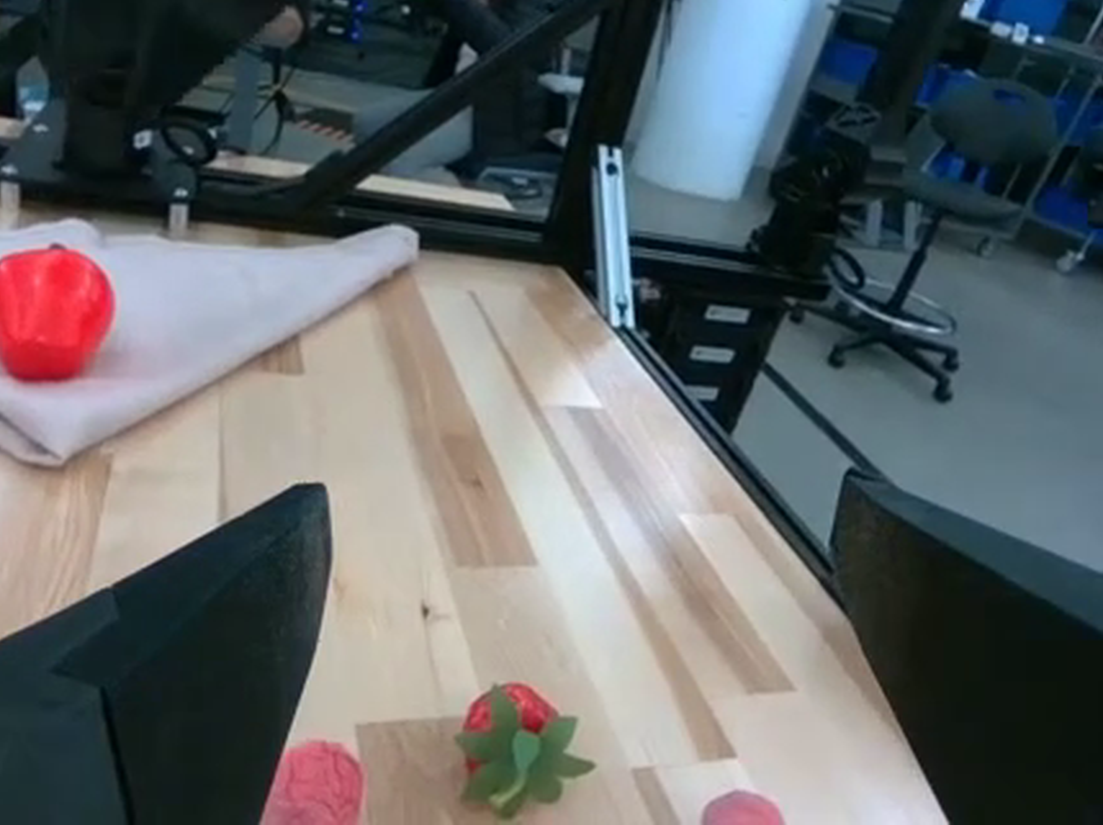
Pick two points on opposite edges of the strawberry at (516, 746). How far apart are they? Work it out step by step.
Actual size: about 3.6 cm
Edges: (465, 765), (574, 725)
Size in the image = sqrt((574 - 465)^2 + (765 - 725)^2) = 116 px
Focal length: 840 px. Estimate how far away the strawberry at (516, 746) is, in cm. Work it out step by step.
Depth = focal length * actual size / size in the image = 840 * 3.6 / 116 = 26.1 cm
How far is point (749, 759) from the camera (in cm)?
29.9
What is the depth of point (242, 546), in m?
0.085
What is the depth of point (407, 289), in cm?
59.7
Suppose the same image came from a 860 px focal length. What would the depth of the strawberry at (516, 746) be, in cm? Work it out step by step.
Depth = focal length * actual size / size in the image = 860 * 3.6 / 116 = 26.7 cm
